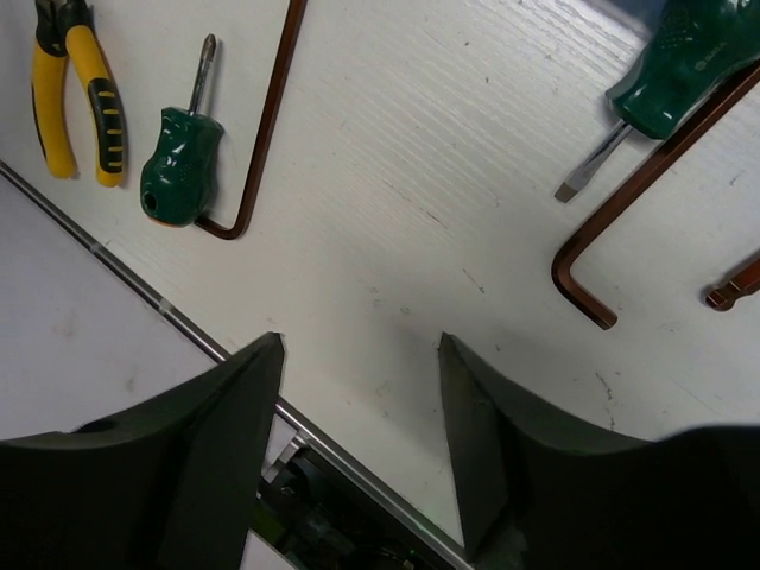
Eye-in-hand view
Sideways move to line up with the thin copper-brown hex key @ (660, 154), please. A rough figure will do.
11 cm to the right
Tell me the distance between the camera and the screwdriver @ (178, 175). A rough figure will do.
roughly 24 cm
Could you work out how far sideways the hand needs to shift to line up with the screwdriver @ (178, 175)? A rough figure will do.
10 cm to the left
